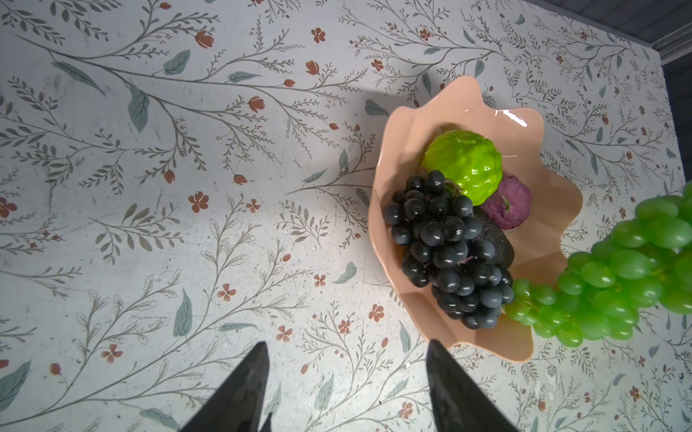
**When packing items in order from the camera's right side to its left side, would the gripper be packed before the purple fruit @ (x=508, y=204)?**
No

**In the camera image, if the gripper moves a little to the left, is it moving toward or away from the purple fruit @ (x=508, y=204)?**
Away from

